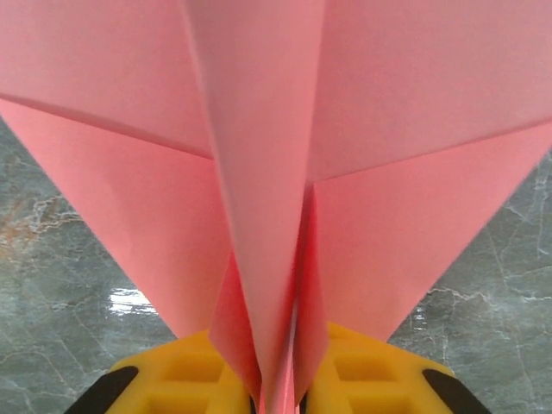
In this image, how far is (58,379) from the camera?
0.10 meters

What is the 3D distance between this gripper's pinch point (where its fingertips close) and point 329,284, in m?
0.02

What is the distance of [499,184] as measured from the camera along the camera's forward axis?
7.8 centimetres

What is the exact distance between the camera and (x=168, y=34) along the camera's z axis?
6.6 cm

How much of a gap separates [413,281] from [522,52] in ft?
0.18

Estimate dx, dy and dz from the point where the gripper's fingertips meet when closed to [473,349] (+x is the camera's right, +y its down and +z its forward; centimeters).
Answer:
(5.5, 0.7, 0.2)

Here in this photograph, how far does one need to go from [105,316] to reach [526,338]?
118 millimetres

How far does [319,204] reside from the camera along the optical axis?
0.258 feet

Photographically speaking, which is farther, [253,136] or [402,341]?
[402,341]

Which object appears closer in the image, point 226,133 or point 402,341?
point 226,133

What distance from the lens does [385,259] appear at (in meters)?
0.08

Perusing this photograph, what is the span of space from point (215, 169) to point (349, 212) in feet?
0.11

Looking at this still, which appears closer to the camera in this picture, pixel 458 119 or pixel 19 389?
pixel 458 119

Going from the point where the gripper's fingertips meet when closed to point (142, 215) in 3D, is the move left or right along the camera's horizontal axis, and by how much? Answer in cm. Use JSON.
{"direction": "left", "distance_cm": 3.3}

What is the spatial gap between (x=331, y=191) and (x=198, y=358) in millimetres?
46

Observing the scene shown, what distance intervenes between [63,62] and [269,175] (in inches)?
1.91

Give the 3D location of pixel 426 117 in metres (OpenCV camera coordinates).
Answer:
(0.032, -0.019, 0.072)

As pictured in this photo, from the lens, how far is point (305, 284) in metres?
0.08

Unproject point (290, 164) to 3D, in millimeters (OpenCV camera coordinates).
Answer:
(2, -8, 72)

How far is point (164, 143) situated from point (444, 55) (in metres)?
0.06

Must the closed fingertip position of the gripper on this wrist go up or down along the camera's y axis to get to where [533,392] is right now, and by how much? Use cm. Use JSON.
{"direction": "down", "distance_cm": 2.1}

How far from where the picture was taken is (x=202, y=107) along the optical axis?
2.80 inches

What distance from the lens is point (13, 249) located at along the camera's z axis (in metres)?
0.09

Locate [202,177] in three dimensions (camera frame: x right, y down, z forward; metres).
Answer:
(-0.018, -0.006, 0.077)

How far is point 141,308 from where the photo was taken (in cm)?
9.1
